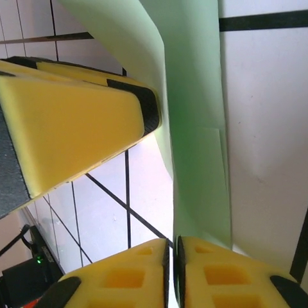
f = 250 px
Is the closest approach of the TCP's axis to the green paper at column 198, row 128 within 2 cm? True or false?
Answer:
False.
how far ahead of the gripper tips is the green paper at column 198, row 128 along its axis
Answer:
Approximately 20 mm.
